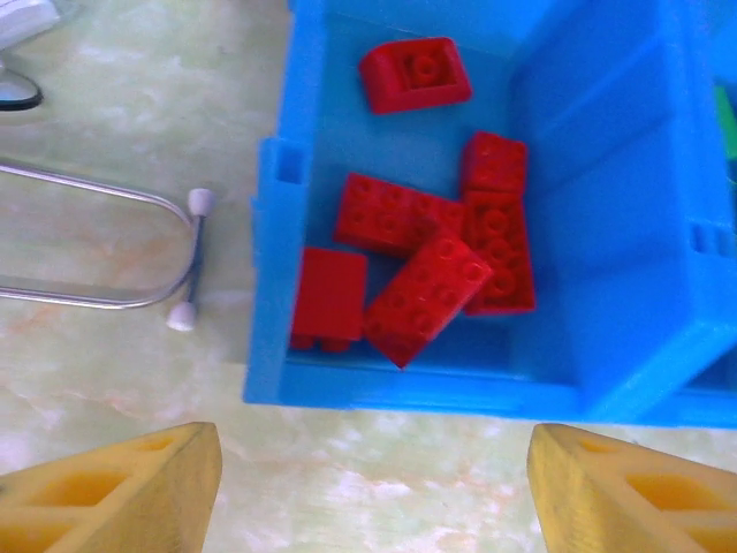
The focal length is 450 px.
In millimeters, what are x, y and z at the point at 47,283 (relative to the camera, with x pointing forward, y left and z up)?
(202, 145, -4)

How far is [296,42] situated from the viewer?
13.4 centimetres

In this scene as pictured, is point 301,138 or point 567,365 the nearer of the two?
point 301,138

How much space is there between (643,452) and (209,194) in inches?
7.71

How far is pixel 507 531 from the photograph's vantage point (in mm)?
229

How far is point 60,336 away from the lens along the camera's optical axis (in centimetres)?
19.9

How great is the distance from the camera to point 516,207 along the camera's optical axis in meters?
0.244

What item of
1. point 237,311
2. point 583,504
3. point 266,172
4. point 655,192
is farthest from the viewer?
point 237,311

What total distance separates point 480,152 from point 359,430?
16.1cm

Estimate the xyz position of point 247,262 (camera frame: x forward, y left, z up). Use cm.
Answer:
(22.7, 6.1, 0.7)

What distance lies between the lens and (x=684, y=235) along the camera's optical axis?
15.5 centimetres

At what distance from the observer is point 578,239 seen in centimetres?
20.8

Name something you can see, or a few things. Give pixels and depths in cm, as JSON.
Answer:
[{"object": "red legos", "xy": [428, 282], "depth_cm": 20.5}, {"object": "blue tray", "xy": [267, 288], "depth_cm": 12.3}, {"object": "table", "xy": [127, 380], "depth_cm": 20.2}]

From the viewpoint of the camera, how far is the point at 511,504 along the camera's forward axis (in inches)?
9.15

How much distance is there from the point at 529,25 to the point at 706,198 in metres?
0.163

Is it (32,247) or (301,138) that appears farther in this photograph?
(32,247)

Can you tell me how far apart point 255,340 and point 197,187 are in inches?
4.94

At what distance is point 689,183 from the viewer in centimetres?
16.0
